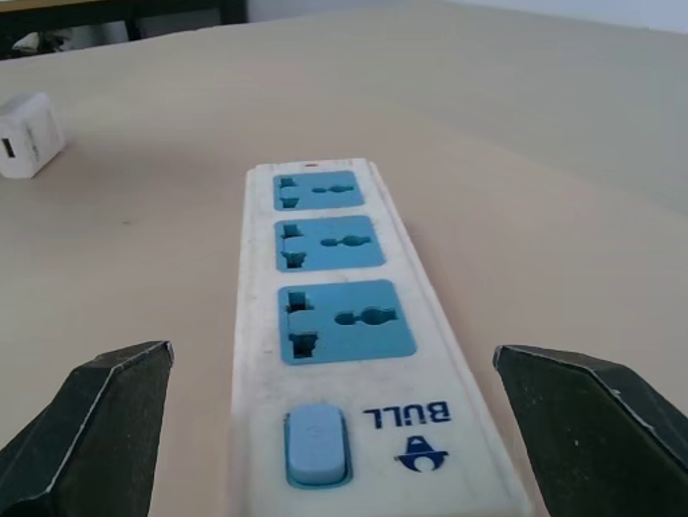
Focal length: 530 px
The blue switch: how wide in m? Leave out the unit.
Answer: 0.012
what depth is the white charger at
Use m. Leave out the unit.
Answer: 0.304
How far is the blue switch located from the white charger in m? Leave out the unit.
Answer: 0.286
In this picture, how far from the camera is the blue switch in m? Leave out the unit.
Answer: 0.104
